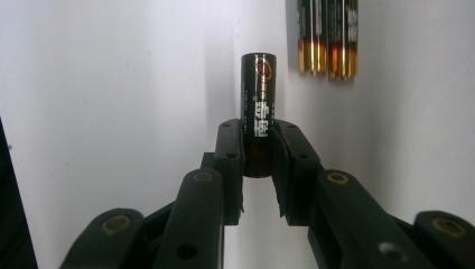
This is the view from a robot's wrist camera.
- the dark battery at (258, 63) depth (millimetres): 84
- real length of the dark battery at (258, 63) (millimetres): 46
